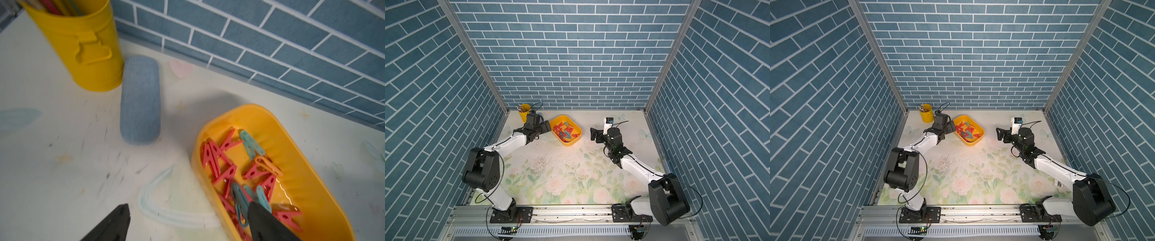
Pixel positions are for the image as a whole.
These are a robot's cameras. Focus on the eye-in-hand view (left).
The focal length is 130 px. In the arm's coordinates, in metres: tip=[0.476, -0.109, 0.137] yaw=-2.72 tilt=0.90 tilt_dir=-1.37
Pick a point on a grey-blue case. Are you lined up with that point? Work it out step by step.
Grey-blue case: at (140, 100)
Where the gripper would land if lowered vertically: (166, 197)
Gap right in the picture ≈ -0.053 m
Gap up in the picture ≈ 0.130 m
Picture right, in the arm's axes = (cos(yaw), sin(yaw)) = (cos(-2.72), sin(-2.72)) = (-0.912, -0.409)
Picture up, in the arm's axes = (-sin(yaw), cos(yaw)) = (0.409, -0.912)
Move = gap right * picture right + gap up * picture up = -0.053 * (-0.912, -0.409) + 0.130 * (0.409, -0.912) = (0.102, -0.097) m
Target = tip + move = (0.476, -0.109) + (0.102, -0.097) = (0.578, -0.206) m
Length of the move = sqrt(0.102^2 + (-0.097)^2) = 0.141 m
Lined up (within 0.02 m)? 0.141 >= 0.02, so no
